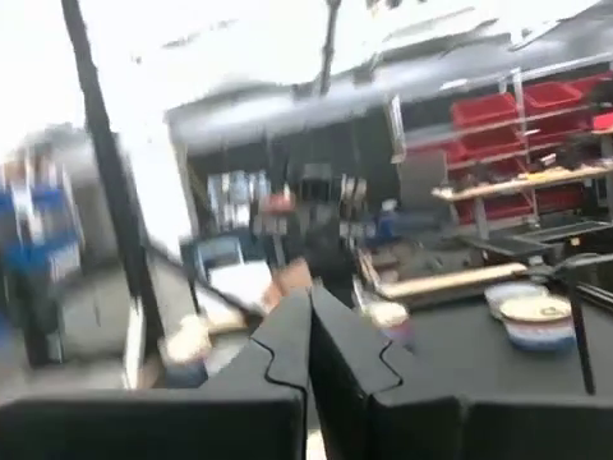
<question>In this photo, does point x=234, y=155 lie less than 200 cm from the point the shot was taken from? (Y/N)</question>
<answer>N.</answer>
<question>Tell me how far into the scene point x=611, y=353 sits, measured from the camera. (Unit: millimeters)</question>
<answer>About 506 mm.</answer>
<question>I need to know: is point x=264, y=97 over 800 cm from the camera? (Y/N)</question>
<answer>N.</answer>
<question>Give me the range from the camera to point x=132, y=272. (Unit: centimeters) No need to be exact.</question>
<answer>About 74 cm.</answer>
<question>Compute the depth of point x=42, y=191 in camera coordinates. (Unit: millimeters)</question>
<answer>About 2107 mm.</answer>
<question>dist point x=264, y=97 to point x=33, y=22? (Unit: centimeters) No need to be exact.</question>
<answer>About 178 cm.</answer>
